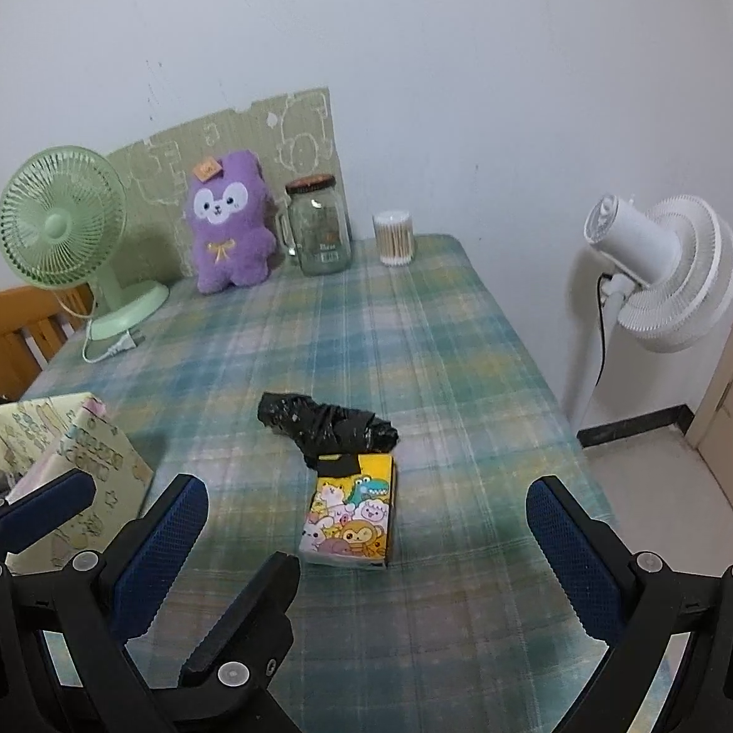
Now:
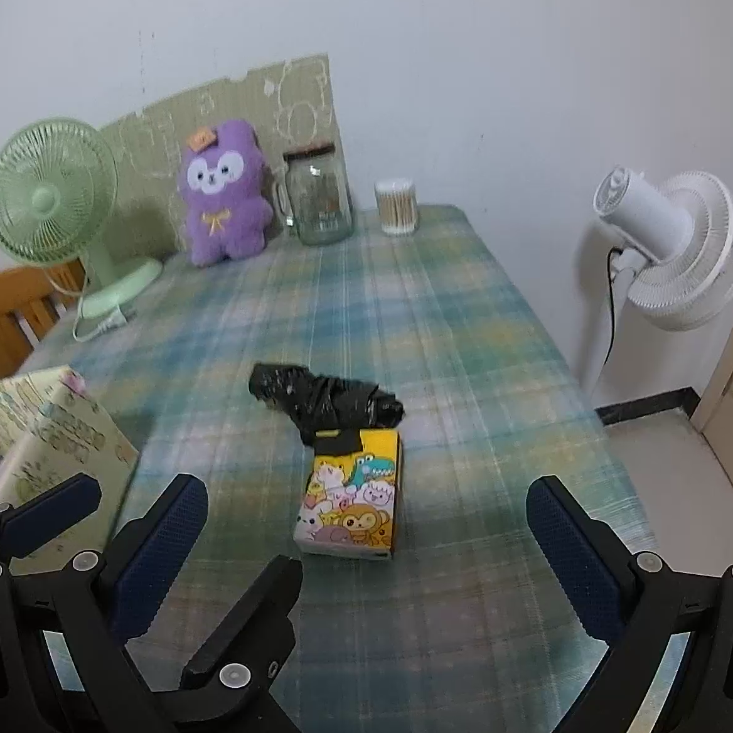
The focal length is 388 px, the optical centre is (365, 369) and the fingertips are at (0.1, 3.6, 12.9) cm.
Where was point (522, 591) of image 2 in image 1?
[503, 597]
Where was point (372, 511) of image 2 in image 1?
[368, 526]
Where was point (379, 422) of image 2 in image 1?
[376, 447]
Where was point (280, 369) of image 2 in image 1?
[286, 398]
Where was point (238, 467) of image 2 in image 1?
[247, 487]
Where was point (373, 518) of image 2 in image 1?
[370, 532]
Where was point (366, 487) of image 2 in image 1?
[364, 505]
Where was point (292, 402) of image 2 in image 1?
[297, 429]
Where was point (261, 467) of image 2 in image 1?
[268, 487]
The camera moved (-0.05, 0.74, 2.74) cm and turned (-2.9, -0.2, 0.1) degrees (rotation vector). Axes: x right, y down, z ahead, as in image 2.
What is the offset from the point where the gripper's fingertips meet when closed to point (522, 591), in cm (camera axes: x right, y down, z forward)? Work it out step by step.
Match in image 1: (503, 597)
Lens distortion: too large to triangulate
Depth by eye ≈ 16.3 cm
Right of the camera ≈ 8.0 cm
Down from the camera ≈ 11.4 cm
Offset = (right, down, depth) - fingertips = (8.0, 11.4, 16.3) - (0.1, 3.6, 12.9) = (7.9, 7.8, 3.4) cm
Is that point where the fingertips would close? no
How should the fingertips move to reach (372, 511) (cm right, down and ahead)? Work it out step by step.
Match in image 1: (368, 526)
Lens distortion: small
Without the rotation = (368, 526) rotated by (2.9, 0.2, -0.1) degrees = (370, 504)
Shift in y = 504 - 511 = -7 px, too small to triangulate
Depth by eye ≈ 18.9 cm
Right of the camera ≈ 0.3 cm
Down from the camera ≈ 7.3 cm
Offset = (right, down, depth) - fingertips = (0.3, 7.3, 18.9) - (0.1, 3.6, 12.9) = (0.2, 3.7, 6.0) cm
Is that point where the fingertips would close? no
